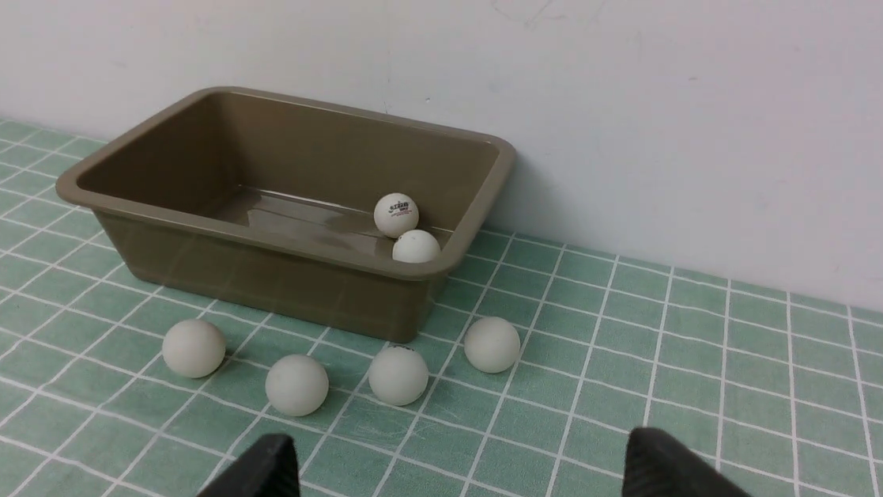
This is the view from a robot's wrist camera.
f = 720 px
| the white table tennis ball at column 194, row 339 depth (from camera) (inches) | 18.9 |
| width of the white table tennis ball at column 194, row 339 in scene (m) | 0.040 |
